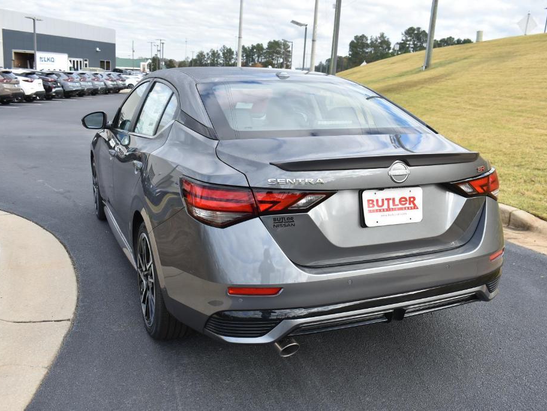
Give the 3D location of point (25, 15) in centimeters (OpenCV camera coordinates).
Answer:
(-3352, -2567, 7492)

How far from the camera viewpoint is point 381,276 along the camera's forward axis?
8.56 ft

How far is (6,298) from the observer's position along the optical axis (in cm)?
385

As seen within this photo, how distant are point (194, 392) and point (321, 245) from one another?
41.2 inches

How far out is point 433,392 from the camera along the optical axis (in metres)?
2.87

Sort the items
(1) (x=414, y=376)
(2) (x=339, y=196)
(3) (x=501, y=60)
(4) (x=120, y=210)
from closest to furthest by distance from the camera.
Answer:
1. (2) (x=339, y=196)
2. (1) (x=414, y=376)
3. (4) (x=120, y=210)
4. (3) (x=501, y=60)

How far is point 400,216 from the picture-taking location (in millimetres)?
2669

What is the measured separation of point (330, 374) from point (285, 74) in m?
2.09

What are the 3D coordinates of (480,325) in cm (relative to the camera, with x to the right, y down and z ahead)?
(138, 80, 366)

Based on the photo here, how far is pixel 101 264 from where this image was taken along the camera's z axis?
185 inches

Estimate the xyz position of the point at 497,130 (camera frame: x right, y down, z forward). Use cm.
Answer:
(565, -188, 1380)

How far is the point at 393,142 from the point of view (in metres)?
2.89

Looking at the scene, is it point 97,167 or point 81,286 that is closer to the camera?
point 81,286

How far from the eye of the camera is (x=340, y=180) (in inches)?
99.5

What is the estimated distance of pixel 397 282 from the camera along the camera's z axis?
2.65m

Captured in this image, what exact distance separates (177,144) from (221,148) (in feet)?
1.34

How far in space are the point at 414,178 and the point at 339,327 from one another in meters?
0.81

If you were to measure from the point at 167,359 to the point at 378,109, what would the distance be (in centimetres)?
206

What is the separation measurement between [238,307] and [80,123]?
56.2 ft

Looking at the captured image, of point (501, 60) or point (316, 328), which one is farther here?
point (501, 60)

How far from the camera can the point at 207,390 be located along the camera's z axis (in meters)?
2.87

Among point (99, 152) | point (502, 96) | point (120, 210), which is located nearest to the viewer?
point (120, 210)

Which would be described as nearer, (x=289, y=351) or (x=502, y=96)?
(x=289, y=351)
